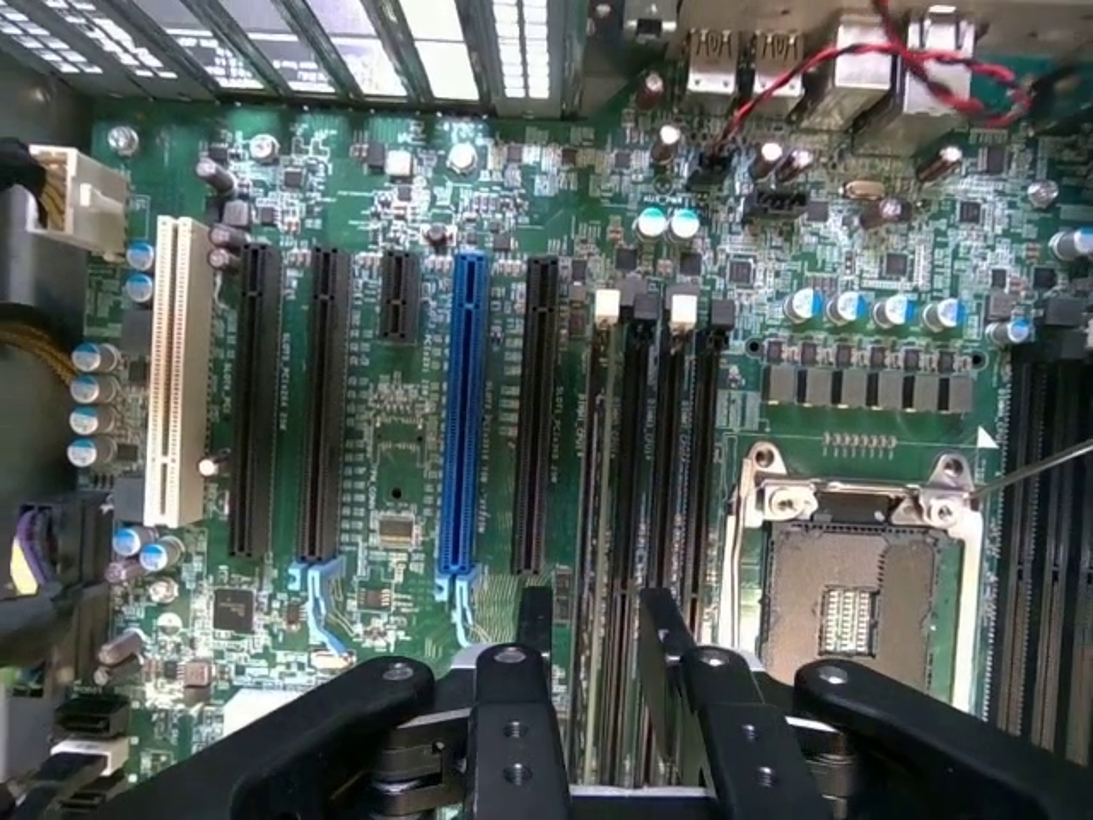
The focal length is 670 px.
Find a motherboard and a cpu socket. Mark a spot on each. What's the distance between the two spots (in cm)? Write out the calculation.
Motherboard: pixel (395, 496), depth: about 19.9 cm
Cpu socket: pixel (846, 598), depth: about 19.7 cm
Gap in the image plane: about 13.7 cm
Depth gap = 19.9 - 19.7 = 0.2 cm
Total distance = sqrt(gap in the image plane^2 + depth gap^2) = sqrt(13.7^2 + 0.2^2) = 13.7 cm
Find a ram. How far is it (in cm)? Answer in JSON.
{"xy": [602, 515], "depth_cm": 19.7}
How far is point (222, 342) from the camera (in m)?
0.198
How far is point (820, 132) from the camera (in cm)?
19.6
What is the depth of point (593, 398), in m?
0.197
